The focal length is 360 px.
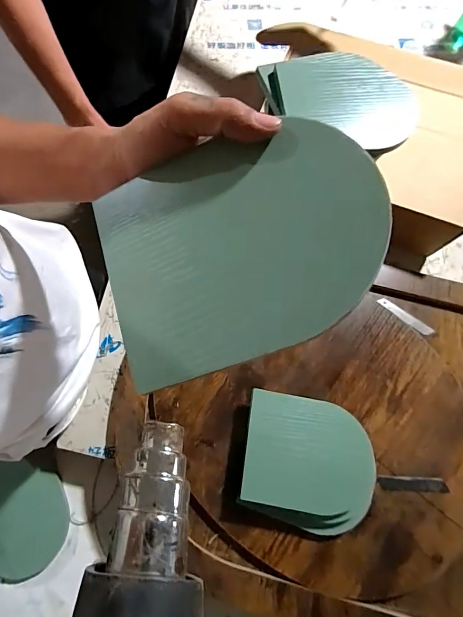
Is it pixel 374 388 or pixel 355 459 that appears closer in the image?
pixel 355 459

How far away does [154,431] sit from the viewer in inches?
7.59

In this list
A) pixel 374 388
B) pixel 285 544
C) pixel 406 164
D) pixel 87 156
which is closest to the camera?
pixel 87 156

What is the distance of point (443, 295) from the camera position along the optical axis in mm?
671

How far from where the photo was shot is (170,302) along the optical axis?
23.2 centimetres

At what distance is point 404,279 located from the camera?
0.669 m

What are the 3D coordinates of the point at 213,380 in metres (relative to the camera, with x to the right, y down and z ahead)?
(-0.033, 0.115, 0.572)

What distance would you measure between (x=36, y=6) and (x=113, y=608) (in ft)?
2.322

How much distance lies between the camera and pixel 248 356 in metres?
0.208

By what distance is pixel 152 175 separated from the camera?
0.823ft

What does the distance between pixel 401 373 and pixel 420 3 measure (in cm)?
92.0

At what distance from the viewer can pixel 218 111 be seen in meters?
0.221

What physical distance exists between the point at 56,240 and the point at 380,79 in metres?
0.499

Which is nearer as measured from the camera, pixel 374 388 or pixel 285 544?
pixel 285 544

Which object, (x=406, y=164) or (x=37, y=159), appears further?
(x=406, y=164)

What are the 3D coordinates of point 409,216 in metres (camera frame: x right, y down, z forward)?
(0.281, -0.149, 0.638)

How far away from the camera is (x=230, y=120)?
22.2 cm

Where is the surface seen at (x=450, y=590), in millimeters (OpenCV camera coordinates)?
(291, 385, 537)

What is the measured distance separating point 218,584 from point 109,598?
43.3cm

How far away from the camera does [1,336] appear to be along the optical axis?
0.877ft

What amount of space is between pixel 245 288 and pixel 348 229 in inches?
2.59

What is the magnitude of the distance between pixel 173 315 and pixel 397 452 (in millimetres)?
492

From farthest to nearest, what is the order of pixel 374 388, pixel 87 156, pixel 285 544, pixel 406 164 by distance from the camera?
pixel 406 164
pixel 374 388
pixel 285 544
pixel 87 156
